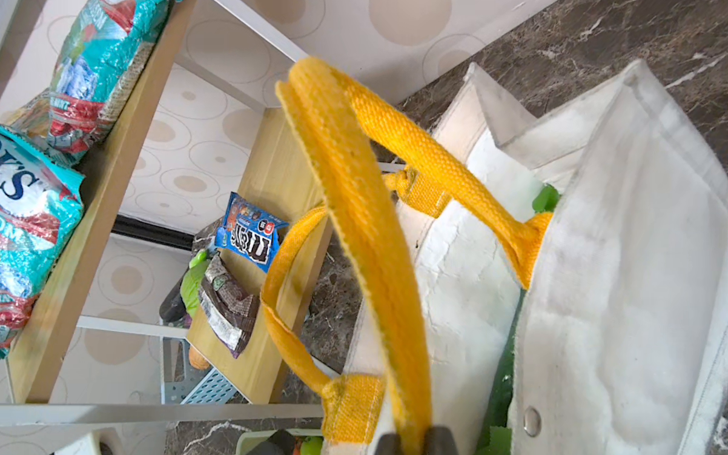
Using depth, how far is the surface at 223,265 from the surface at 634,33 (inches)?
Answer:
about 19.9 in
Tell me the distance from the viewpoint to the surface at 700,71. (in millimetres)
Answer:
about 331 mm
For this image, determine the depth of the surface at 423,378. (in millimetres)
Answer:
about 88 mm
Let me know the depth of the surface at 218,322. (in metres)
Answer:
about 0.447 m
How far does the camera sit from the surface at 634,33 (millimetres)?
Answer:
about 383 mm
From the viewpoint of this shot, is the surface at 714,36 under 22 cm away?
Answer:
no
